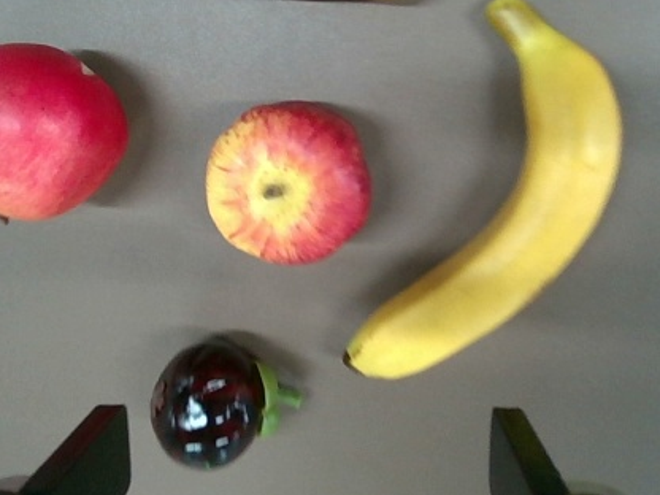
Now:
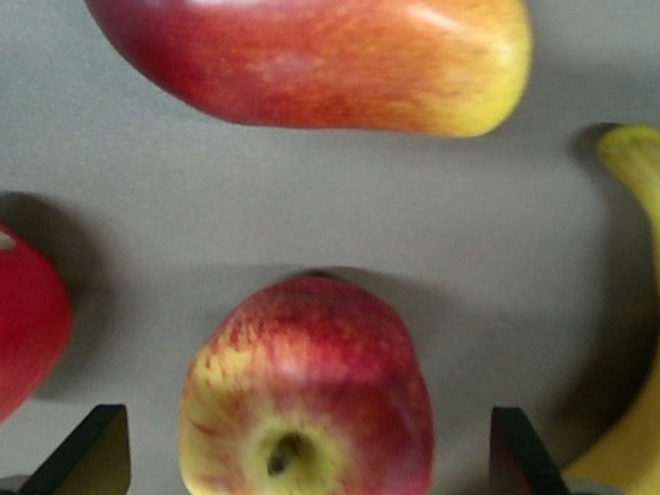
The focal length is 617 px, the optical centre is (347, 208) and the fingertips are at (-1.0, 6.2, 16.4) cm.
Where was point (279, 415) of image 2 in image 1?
[271, 161]
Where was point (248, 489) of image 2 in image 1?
[251, 210]
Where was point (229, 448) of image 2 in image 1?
[240, 181]
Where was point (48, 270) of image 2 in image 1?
[114, 97]
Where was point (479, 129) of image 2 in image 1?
out of view
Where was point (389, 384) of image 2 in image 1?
[339, 142]
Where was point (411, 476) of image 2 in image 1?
[354, 201]
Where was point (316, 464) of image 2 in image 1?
[293, 196]
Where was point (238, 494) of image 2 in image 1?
[245, 212]
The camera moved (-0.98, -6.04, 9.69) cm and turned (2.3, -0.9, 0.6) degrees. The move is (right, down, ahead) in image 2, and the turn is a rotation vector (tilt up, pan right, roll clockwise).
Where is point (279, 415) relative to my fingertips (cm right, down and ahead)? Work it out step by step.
Same point in image 1: (271, 161)
Lens distortion: small
Without the rotation = (271, 161) rotated by (-2.3, 0.9, -0.6) degrees = (281, 187)
Shift in y = 187 - 415 = -228 px
Pixels from centre = 187 - 208 = -21 px
Depth = (focal length × move down - pixels from centre × move ahead) / shift = (617 × (-6.04) - (-21) × 9.69) / (-228) = (-3726.68 - (-203.49)) / (-228) = -3523.19 / (-228) = 15.5 cm
Right of the camera = (x - centre x) × depth / focal length = (279 - 347) × 15.5 / 617 = -1.7 cm
Down from the camera = (y - centre y) × depth / focal length = (415 - 208) × 15.5 / 617 = 5.2 cm
From the fingertips = (right, down, depth) - fingertips = (-1.7, 5.2, 15.5) - (-1.0, 6.2, 16.4) = (-0.7, -1.0, -0.9) cm
Between the fingers? maybe
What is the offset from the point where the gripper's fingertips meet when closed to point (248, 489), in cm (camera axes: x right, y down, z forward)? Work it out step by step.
Same point in image 1: (251, 210)
Lens distortion: small
Without the rotation = (251, 210) rotated by (-2.3, 0.9, -0.6) degrees = (261, 236)
Shift in y = 236 - 489 = -253 px
Pixels from centre = 236 - 208 = 28 px
Depth = (focal length × move down - pixels from centre × move ahead) / shift = (617 × (-6.04) - 28 × 9.69) / (-253) = (-3726.68 - 271.32) / (-253) = -3998 / (-253) = 15.8 cm
Right of the camera = (x - centre x) × depth / focal length = (248 - 347) × 15.8 / 617 = -2.5 cm
Down from the camera = (y - centre y) × depth / focal length = (489 - 208) × 15.8 / 617 = 7.2 cm
From the fingertips = (right, down, depth) - fingertips = (-2.5, 7.2, 15.8) - (-1.0, 6.2, 16.4) = (-1.5, 1.0, -0.6) cm
Between the fingers? yes
